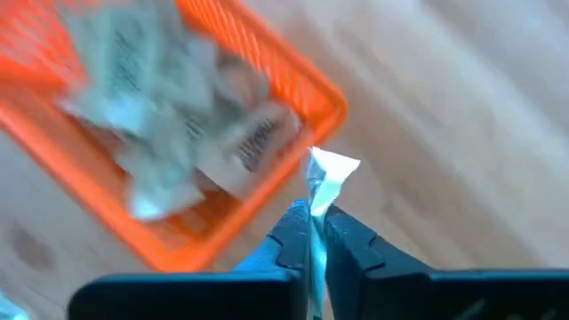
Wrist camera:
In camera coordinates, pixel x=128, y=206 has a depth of 13.9 centimetres.
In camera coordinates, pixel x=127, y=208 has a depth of 13.9 centimetres.
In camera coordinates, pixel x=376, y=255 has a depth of 6.5 centimetres.
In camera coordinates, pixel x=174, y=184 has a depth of 14.6 centimetres.
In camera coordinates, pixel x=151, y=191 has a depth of 14.1 centimetres.
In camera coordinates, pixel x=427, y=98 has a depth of 17.1 centimetres.
